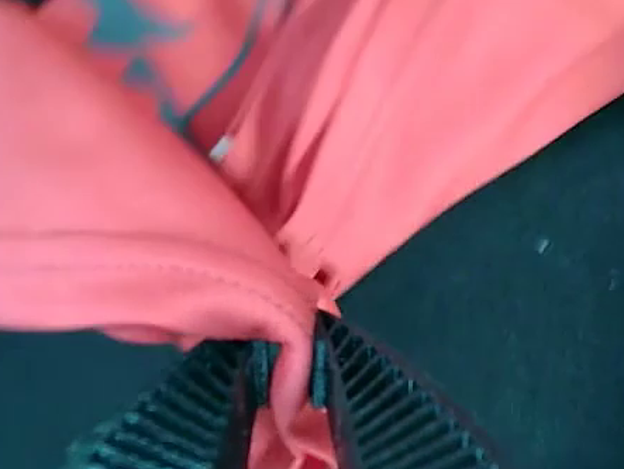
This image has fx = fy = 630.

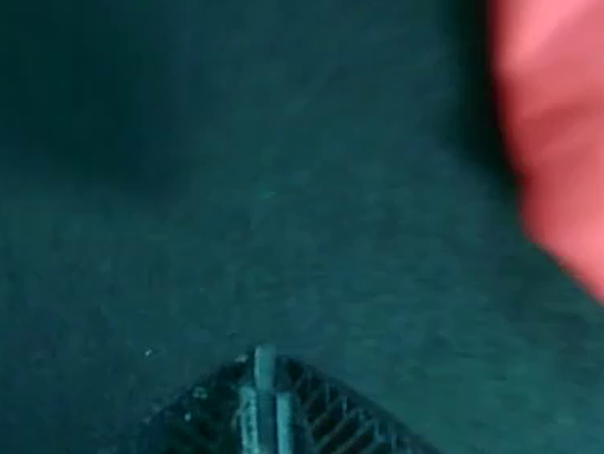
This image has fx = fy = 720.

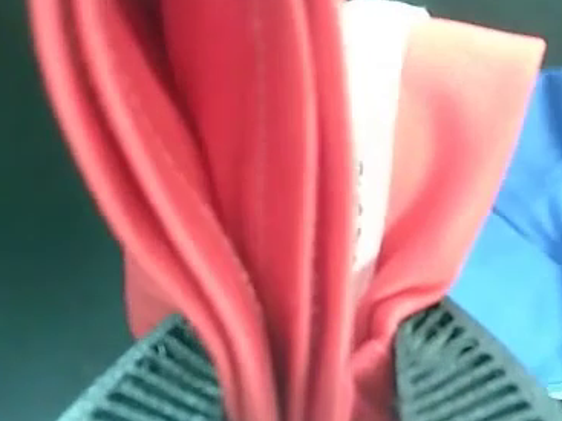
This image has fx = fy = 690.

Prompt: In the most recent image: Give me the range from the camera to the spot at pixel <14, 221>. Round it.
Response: 36 centimetres

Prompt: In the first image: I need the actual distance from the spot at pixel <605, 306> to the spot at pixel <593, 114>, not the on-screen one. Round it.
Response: 8 centimetres

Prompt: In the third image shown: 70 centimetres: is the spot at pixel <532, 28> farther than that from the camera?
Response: No

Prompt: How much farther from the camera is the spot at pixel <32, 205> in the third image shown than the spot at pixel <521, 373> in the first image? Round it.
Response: 11 centimetres

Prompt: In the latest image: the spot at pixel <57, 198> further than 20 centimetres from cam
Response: Yes

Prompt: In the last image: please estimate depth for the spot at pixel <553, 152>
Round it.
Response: 32 centimetres

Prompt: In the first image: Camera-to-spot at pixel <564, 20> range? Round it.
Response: 18 centimetres

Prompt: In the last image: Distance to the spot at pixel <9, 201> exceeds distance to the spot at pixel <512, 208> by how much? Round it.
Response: 5 centimetres

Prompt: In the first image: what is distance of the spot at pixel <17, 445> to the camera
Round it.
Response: 26 centimetres

